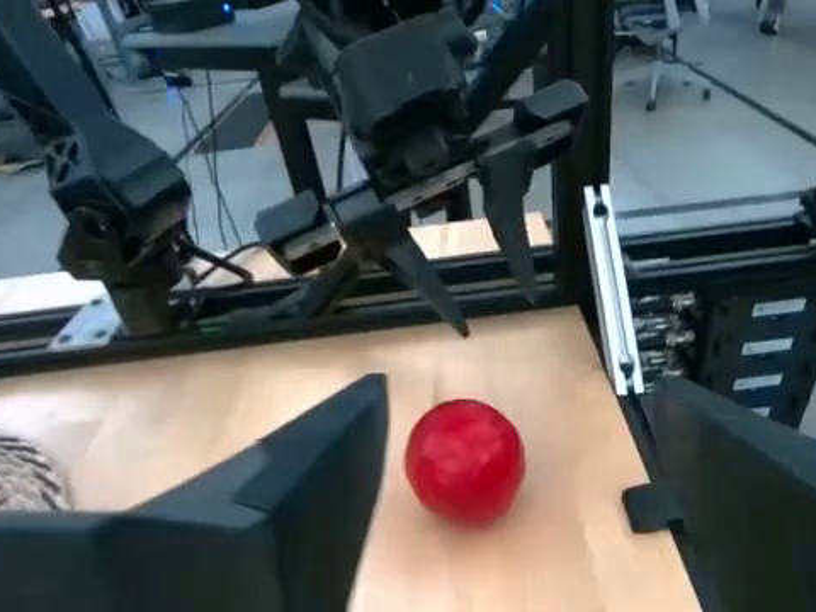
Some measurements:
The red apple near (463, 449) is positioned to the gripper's left.
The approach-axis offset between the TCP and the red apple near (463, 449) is 14.5 cm.
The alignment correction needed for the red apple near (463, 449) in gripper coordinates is 1.4 cm to the left and 10.8 cm down.
